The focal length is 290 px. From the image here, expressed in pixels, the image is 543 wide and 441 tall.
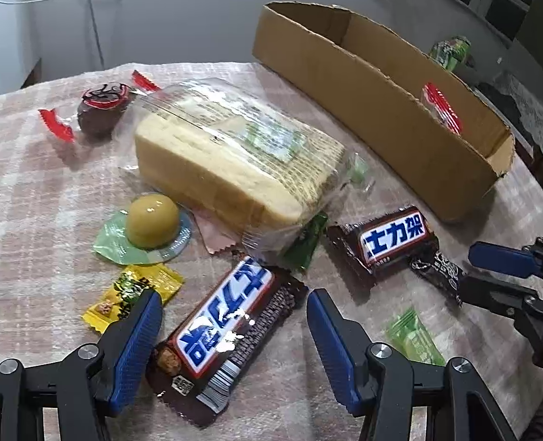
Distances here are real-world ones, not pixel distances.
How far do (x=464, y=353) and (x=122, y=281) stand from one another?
0.198 metres

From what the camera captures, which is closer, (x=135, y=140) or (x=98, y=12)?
(x=135, y=140)

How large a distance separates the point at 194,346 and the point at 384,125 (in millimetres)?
189

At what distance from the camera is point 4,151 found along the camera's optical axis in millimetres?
137

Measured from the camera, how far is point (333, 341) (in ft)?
0.292

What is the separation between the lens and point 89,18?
15.91 inches

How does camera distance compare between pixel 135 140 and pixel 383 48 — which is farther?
pixel 383 48

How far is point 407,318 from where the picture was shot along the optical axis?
142mm

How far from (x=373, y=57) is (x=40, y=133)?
0.372 meters

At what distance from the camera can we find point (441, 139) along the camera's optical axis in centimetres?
16.4

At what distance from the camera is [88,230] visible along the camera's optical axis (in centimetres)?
12.9

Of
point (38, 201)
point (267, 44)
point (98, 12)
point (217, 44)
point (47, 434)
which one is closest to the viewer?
point (47, 434)

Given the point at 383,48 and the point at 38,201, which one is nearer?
the point at 38,201

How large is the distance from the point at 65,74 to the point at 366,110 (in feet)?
2.163

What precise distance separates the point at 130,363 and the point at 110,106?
0.151 m

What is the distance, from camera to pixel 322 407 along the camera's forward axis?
0.109m

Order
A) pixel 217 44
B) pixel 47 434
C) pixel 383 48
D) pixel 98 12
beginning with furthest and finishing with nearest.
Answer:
pixel 217 44 → pixel 98 12 → pixel 383 48 → pixel 47 434

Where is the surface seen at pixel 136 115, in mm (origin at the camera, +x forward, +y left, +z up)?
(138, 72, 57)

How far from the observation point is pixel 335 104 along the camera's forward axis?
0.736 feet

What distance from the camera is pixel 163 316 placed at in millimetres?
117

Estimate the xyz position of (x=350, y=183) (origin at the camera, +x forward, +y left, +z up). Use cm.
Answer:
(19.5, -5.5, 2.5)

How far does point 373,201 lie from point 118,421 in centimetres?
19.3

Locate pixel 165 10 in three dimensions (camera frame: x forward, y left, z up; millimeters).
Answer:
(462, 207, 444)
